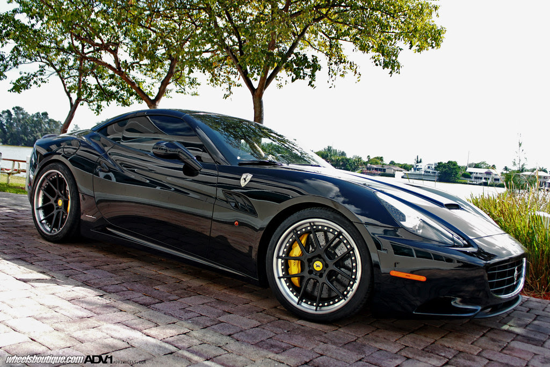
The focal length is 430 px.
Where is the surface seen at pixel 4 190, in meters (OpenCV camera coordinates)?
(-6.52, 0.17, 10.48)

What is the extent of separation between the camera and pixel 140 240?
3.63 m

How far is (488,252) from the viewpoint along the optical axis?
8.54 feet

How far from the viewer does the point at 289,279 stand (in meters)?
2.91

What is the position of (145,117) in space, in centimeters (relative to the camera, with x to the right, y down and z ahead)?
(-119, -60, 400)

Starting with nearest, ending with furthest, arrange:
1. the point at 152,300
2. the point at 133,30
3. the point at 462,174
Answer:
1. the point at 152,300
2. the point at 462,174
3. the point at 133,30

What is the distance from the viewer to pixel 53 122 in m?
59.5

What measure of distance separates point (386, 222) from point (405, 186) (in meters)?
0.78

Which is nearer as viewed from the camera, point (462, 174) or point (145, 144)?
point (145, 144)

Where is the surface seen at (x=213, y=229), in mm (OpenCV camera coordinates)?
(-445, 334, 3143)

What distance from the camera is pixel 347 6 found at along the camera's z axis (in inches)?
479

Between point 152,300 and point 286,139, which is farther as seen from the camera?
point 286,139

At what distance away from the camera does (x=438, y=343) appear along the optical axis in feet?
8.63

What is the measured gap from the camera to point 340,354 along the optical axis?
235 cm

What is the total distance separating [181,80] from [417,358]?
19851 mm

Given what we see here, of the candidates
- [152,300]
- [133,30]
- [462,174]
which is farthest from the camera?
[133,30]

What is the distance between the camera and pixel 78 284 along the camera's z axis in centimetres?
324

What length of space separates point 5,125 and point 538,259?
74.5m

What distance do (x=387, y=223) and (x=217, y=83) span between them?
46.7ft

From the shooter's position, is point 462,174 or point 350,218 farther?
point 462,174

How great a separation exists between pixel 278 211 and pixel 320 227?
1.03 feet

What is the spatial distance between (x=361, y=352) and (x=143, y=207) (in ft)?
6.86

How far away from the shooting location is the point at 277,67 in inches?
465
